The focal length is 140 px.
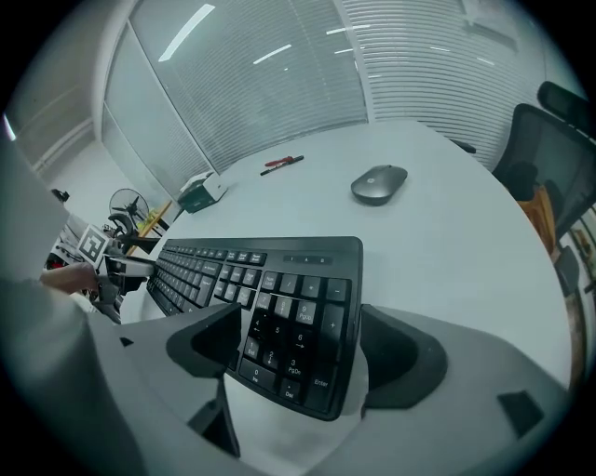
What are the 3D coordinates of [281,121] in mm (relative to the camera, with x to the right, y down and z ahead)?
(-85, -593, 591)

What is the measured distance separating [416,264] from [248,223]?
25.3 cm

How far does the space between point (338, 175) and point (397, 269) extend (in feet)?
0.66

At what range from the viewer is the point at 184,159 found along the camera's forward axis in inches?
35.87

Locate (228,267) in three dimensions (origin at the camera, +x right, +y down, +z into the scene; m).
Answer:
(-0.071, 0.030, 0.132)

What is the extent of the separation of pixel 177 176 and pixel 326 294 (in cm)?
173.3

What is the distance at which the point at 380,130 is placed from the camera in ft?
1.22

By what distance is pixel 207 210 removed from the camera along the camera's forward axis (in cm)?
39.6

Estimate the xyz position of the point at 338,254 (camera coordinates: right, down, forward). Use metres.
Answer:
(0.032, 0.013, 0.110)

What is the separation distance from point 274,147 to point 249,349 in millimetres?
826

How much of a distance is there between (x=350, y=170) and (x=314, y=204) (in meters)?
0.11

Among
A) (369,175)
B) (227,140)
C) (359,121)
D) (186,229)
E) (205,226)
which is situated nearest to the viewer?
(369,175)

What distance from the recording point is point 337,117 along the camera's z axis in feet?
1.68

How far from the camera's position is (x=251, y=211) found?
274 millimetres

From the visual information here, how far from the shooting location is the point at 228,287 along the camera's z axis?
0.405 ft

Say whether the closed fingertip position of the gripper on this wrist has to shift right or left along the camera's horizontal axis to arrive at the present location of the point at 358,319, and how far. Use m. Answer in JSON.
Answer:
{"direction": "right", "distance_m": 0.047}

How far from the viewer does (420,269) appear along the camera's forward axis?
4.09 inches

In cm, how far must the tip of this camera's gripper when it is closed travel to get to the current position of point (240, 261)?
6.3

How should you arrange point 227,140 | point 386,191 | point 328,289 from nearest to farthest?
point 328,289, point 386,191, point 227,140

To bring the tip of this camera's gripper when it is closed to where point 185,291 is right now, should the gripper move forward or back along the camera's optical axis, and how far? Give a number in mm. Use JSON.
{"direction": "forward", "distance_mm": 30}

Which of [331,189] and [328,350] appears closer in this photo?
[328,350]

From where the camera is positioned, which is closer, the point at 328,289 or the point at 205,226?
the point at 328,289

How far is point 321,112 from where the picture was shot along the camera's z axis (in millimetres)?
516

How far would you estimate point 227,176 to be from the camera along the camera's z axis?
2.026ft

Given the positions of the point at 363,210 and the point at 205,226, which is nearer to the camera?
the point at 363,210

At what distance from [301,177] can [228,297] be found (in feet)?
0.89

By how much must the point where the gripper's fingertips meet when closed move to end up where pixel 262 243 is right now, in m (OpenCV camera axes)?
(-0.028, -0.048, 0.027)
